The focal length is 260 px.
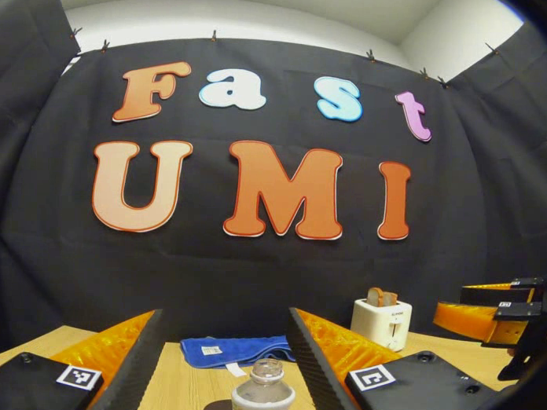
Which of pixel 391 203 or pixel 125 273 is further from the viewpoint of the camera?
pixel 391 203

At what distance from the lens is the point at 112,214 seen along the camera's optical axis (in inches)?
21.96

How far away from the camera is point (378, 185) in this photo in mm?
762

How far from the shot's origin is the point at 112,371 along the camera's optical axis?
61 mm

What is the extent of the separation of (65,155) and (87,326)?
601mm

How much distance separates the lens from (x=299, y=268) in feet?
2.191

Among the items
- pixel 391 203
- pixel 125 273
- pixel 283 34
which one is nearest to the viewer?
pixel 125 273

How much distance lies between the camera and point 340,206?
722mm

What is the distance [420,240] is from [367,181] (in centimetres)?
31.3

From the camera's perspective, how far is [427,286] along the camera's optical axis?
2.429 feet

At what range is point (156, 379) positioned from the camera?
0.344m

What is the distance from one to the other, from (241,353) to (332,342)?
554 mm

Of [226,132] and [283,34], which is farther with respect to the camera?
[283,34]

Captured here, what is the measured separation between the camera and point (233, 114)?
0.730 meters

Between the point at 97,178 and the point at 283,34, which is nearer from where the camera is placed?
the point at 97,178

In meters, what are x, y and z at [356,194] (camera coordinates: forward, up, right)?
(0.737, 0.036, 0.254)

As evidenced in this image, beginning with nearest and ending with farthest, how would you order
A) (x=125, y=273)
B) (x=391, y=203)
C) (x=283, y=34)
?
(x=125, y=273), (x=391, y=203), (x=283, y=34)

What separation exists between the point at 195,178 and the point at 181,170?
1.83 inches

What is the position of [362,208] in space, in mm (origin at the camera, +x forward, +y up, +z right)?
(730, -12, 272)

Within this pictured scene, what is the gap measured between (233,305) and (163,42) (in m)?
1.182

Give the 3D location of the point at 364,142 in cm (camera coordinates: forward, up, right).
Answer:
(79.5, 23.5, 31.5)

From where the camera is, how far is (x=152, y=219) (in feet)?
1.914

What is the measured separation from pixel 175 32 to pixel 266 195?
4.125ft
